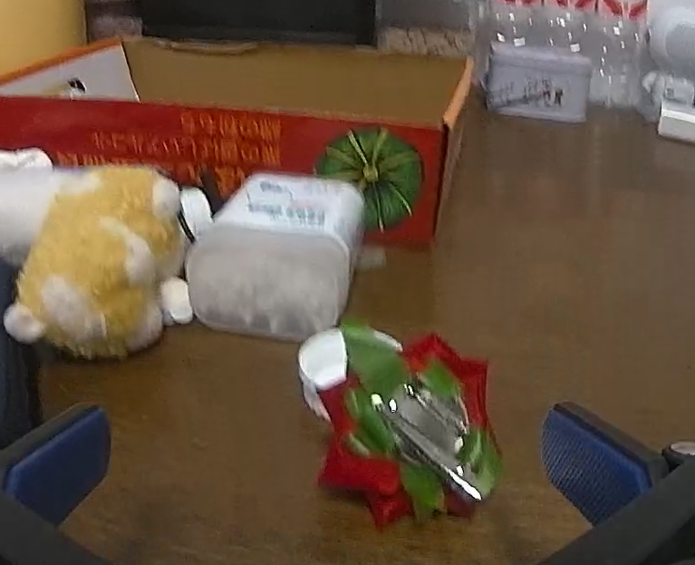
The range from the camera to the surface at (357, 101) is 56.6 cm.
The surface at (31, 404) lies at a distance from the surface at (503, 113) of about 55.6 cm.
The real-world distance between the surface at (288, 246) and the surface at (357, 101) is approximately 32.1 cm.
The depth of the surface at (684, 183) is 50.2 cm.
